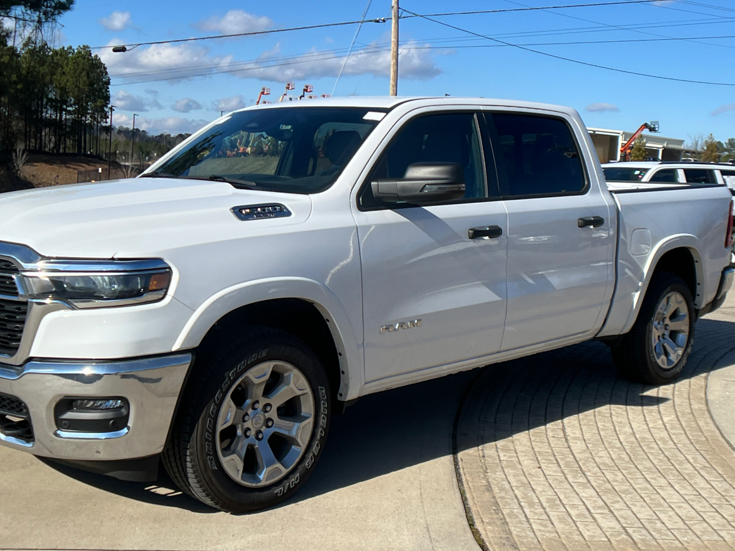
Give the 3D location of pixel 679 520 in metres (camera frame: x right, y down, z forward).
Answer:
(1.54, 1.21, 4.36)

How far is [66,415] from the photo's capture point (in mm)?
3629

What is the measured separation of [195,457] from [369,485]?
1123 millimetres

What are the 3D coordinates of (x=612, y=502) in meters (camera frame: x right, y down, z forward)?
(1.27, 1.18, 4.56)

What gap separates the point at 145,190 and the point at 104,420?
135cm

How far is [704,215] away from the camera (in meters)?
6.88

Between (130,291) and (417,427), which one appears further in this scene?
(417,427)

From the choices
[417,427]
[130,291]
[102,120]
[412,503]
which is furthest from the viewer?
[102,120]

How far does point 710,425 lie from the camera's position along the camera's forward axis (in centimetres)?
591

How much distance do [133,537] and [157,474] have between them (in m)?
0.30

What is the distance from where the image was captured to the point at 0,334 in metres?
3.71

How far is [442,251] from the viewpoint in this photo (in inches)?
189

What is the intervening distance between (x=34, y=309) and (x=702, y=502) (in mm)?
3444

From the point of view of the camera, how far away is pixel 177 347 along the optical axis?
371 centimetres

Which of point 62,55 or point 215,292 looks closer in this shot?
point 215,292

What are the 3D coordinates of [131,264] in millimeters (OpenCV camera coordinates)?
(-981, -47, 3592)

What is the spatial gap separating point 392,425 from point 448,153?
181 cm

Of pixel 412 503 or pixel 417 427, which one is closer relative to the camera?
pixel 412 503

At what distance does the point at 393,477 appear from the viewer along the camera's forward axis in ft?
15.6

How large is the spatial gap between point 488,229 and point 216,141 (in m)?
1.76

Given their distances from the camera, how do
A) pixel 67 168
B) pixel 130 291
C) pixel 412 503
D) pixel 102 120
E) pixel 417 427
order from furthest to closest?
1. pixel 102 120
2. pixel 67 168
3. pixel 417 427
4. pixel 412 503
5. pixel 130 291

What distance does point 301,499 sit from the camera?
14.5 ft

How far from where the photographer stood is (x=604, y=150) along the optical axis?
5181 centimetres
